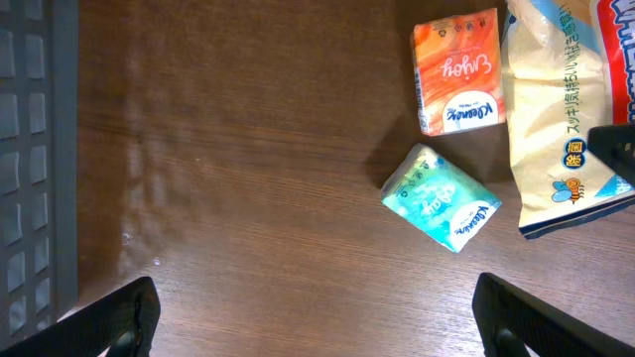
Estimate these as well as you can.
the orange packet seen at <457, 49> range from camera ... 21 centimetres
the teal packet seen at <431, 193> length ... 8 centimetres
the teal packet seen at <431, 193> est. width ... 5 centimetres
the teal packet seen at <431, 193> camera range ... 24 centimetres
